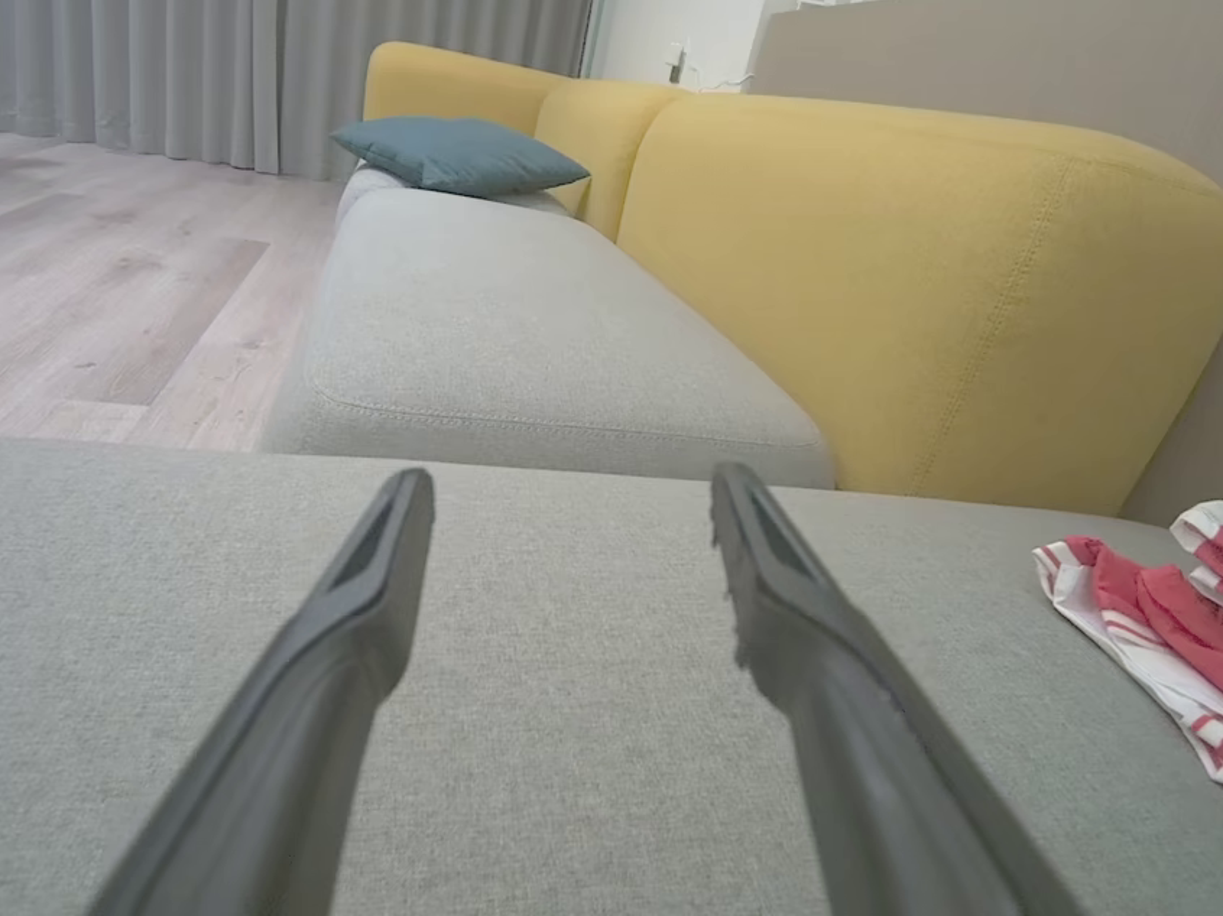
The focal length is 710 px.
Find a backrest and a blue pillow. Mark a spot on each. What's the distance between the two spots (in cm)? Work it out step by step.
Backrest: at (967, 270), depth ≈ 65.4 cm
Blue pillow: at (454, 155), depth ≈ 161.5 cm
Difference in the image plane ≈ 79.0 cm
Depth difference = 161.5 − 65.4 = 96.1 cm
Straight-line distance = √(difference in the image plane² + depth difference²) = √(79.0² + 96.1²) = 124.4 cm
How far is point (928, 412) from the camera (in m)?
0.695
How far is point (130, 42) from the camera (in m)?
3.033
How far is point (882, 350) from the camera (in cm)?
74.3
